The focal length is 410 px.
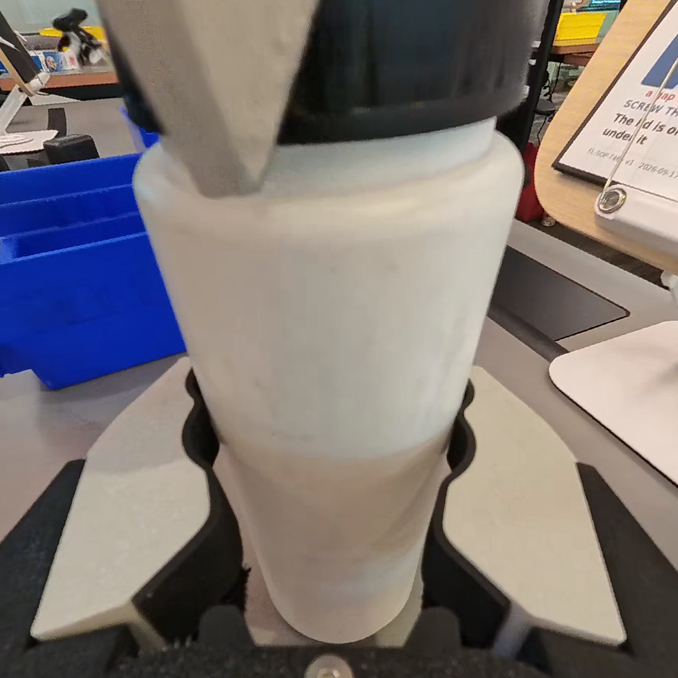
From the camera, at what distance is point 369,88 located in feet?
0.175

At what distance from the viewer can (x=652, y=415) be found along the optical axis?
0.267 m

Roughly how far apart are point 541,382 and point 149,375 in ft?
0.968

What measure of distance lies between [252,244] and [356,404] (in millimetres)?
34

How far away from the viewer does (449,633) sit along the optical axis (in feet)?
0.169

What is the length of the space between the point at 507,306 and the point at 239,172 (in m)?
0.379

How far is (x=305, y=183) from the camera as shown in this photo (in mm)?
58

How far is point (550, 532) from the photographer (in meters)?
0.068

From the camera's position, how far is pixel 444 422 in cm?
9.6

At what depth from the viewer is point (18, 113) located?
4.343ft

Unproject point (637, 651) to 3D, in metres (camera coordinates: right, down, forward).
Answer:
(0.041, 0.043, 0.051)

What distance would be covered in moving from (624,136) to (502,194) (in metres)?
0.210

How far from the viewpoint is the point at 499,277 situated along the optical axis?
0.431 m

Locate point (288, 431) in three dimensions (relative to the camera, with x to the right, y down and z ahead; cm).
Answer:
(-1.1, 2.0, 8.3)

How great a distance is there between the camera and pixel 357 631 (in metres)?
0.147

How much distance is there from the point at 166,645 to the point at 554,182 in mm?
280

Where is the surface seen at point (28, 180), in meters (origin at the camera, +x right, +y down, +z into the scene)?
(-0.284, -0.138, 0.396)

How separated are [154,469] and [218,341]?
0.031 m
